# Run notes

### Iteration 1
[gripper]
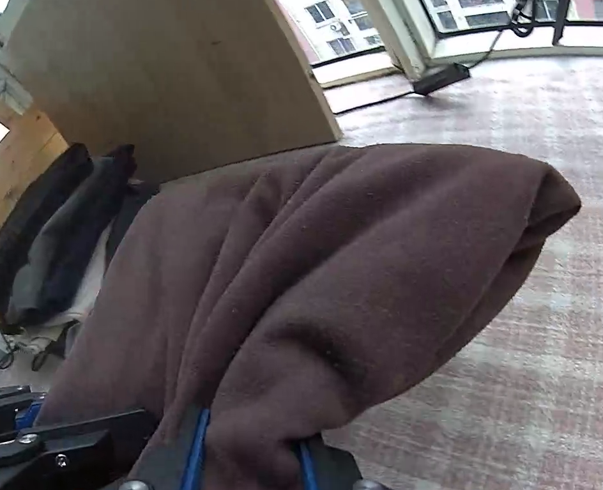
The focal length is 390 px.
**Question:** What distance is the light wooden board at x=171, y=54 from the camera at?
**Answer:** 41.3cm

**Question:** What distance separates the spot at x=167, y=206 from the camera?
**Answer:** 16.4cm

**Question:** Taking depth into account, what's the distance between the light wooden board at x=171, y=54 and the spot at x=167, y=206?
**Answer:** 33.9cm


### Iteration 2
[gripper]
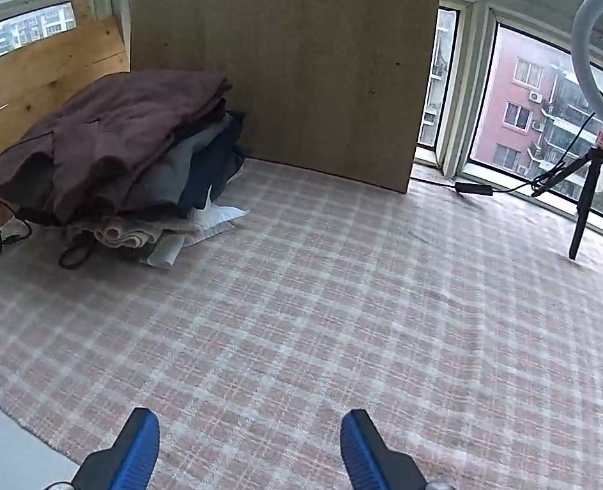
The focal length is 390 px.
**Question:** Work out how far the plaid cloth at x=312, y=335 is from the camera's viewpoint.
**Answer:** 39.1cm

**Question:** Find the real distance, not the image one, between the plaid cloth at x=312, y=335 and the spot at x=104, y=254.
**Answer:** 27.5cm

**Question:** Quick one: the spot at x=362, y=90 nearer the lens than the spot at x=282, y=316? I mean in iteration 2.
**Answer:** no

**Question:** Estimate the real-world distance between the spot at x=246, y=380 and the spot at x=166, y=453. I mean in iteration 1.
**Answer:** 2.8cm

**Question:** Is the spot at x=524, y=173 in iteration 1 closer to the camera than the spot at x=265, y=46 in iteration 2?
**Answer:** yes

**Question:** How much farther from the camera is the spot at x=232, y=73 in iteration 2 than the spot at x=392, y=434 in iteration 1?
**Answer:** 39.2cm

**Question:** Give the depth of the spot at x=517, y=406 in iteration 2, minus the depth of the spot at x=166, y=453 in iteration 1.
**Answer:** 25.4cm

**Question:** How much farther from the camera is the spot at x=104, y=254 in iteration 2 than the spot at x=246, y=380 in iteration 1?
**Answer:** 35.3cm

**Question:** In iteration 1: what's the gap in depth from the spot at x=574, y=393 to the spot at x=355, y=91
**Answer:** 32.1cm

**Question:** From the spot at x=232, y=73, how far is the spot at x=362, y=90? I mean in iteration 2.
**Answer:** 20.7cm

